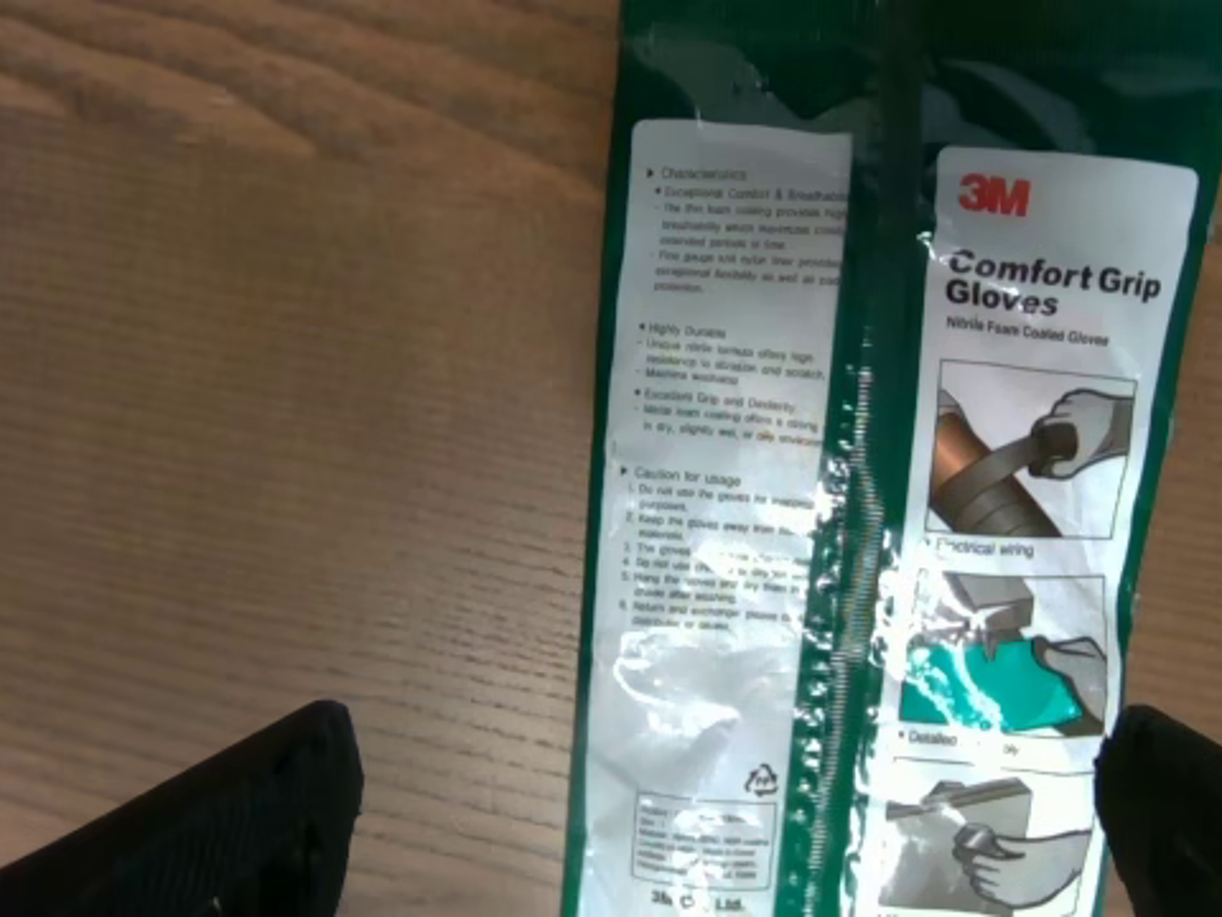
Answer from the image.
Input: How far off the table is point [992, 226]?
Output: approximately 1.6 centimetres
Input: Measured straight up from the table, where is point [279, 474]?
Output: approximately 0.0 centimetres
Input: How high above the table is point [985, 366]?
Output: approximately 1.6 centimetres
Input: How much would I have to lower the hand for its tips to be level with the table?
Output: approximately 11.1 centimetres
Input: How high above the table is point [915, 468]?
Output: approximately 1.8 centimetres
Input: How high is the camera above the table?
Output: approximately 20.2 centimetres
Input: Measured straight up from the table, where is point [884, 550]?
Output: approximately 1.7 centimetres
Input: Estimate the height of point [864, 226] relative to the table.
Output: approximately 1.7 centimetres
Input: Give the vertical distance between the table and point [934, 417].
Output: approximately 1.7 centimetres
